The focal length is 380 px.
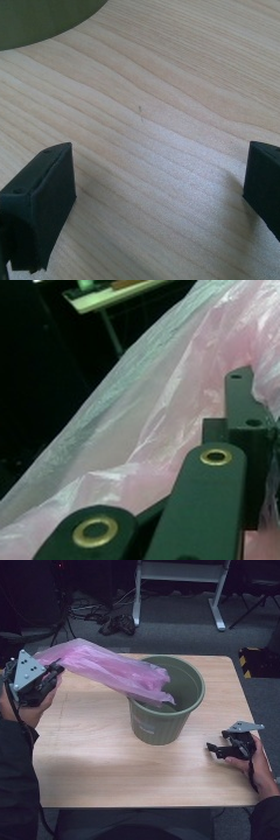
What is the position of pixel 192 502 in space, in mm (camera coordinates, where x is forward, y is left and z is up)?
(63, -9, -14)

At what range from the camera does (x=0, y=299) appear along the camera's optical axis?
157.5cm

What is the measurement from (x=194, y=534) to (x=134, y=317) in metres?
2.039

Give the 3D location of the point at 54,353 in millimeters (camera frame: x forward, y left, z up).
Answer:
(1633, 340, 276)

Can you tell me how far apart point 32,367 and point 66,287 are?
14.99 inches

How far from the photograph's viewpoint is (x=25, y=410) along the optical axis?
1.942m

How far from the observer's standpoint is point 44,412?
189.8 cm

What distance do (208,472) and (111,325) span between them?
186.9cm

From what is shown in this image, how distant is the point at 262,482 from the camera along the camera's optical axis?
0.281 feet

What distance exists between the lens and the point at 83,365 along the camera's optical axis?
1.758 metres

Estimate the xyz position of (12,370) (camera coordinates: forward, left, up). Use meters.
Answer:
(1.788, 0.540, 0.220)

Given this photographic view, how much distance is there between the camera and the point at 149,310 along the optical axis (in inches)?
80.19

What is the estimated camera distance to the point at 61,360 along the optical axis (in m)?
1.641

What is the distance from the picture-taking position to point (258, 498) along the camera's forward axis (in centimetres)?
8.7

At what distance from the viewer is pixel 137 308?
2.008 meters

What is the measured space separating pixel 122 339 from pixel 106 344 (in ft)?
0.299
